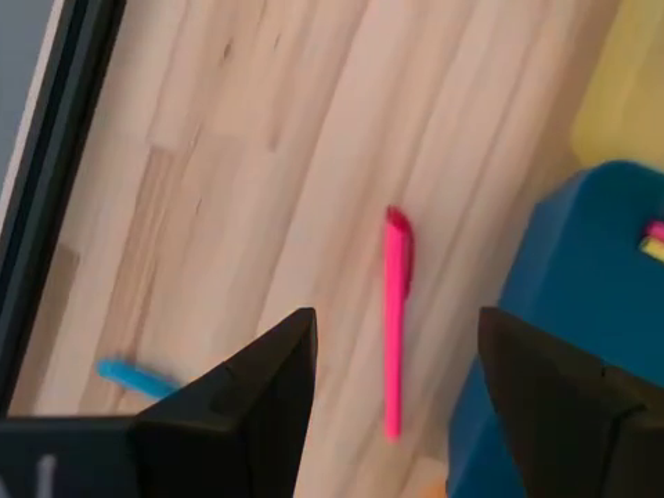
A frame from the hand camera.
[INFO] the pink marker depth from viewpoint: 25.8 centimetres
